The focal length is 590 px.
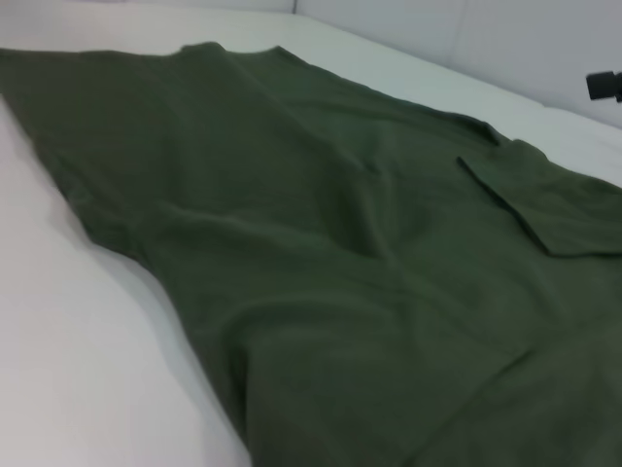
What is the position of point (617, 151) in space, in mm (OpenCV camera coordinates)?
(383, -106, 732)

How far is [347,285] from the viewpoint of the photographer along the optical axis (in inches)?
12.98

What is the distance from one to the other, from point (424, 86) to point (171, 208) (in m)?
0.599

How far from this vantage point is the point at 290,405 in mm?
243

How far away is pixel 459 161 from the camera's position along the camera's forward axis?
557mm

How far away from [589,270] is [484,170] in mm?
160

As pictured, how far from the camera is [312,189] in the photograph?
17.25 inches

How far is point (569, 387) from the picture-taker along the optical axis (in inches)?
11.41

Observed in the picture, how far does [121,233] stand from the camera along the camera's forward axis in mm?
336

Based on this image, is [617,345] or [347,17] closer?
[617,345]

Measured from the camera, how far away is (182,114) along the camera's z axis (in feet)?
1.755

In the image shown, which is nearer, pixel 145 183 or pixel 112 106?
pixel 145 183

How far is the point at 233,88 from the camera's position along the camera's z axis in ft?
2.055

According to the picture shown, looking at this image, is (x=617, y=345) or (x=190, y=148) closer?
(x=617, y=345)

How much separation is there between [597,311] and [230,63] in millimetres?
483

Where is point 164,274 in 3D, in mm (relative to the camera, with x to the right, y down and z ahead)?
(-73, 19, 309)

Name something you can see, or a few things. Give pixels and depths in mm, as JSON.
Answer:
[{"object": "folded sleeve", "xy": [554, 205], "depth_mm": 511}, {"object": "shirt", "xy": [339, 273], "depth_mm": 339}]

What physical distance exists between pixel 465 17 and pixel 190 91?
597mm
